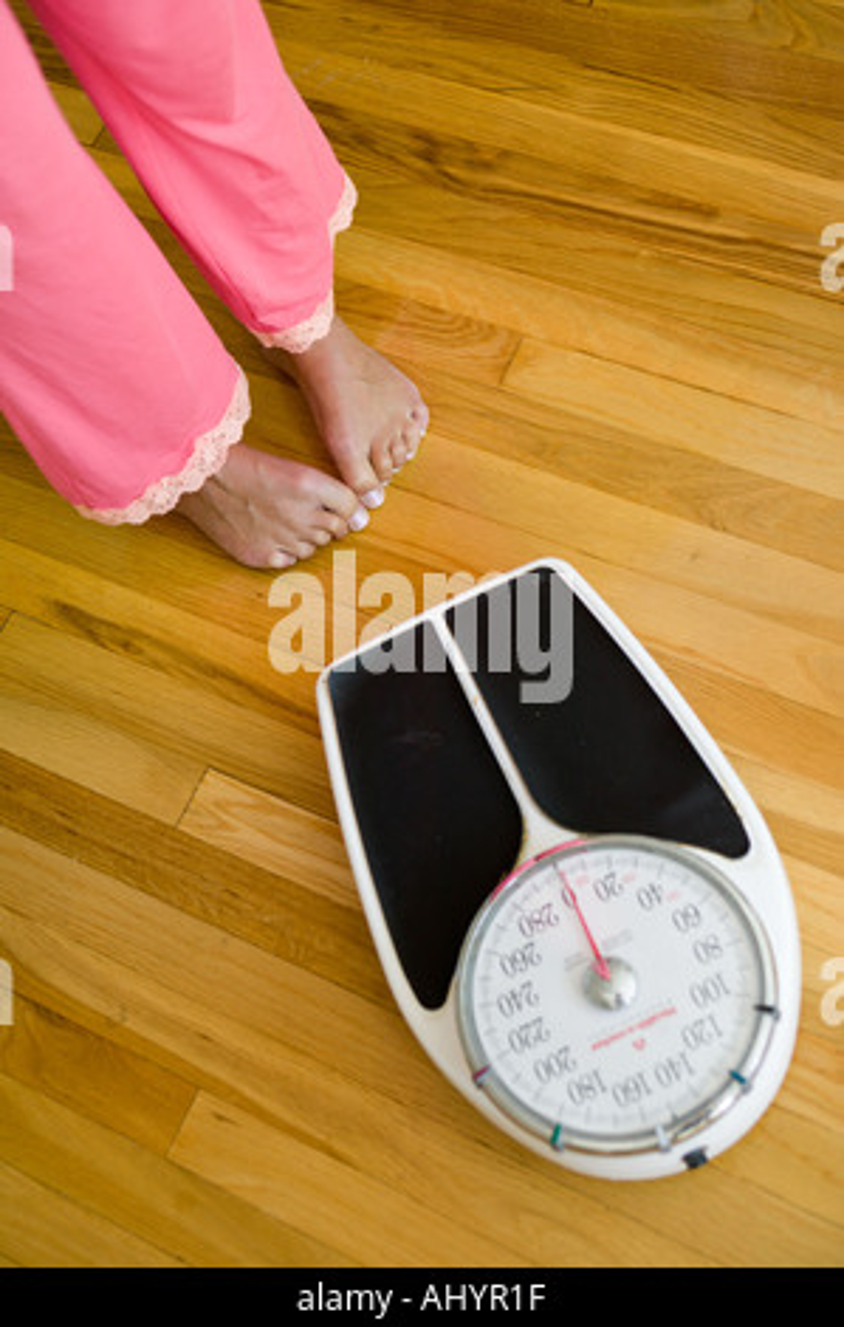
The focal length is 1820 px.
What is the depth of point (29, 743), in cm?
144.7
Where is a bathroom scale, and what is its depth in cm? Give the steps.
Pixel: (565, 876)
Endpoints: (436, 611), (701, 1164)
Apparent size = sqrt((701 - 436)^2 + (1164 - 611)^2) = 613 px
True size: about 41.2 cm
Depth = focal length * true size / apparent size = 1820 * 41.2 / 613 = 122.3 cm
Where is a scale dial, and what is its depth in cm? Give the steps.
Pixel: (616, 995)
Endpoints: (486, 1091), (746, 902)
Apparent size = sqrt((746 - 486)^2 + (1091 - 902)^2) = 321 px
True size: about 20.6 cm
Depth = focal length * true size / apparent size = 1820 * 20.6 / 321 = 116.8 cm
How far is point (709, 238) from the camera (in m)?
1.53
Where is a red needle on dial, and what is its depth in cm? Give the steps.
Pixel: (585, 927)
Endpoints: (557, 868), (608, 981)
Apparent size = sqrt((608 - 557)^2 + (981 - 868)^2) = 124 px
True size: about 7.9 cm
Depth = focal length * true size / apparent size = 1820 * 7.9 / 124 = 116.0 cm
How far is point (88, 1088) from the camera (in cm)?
133.0
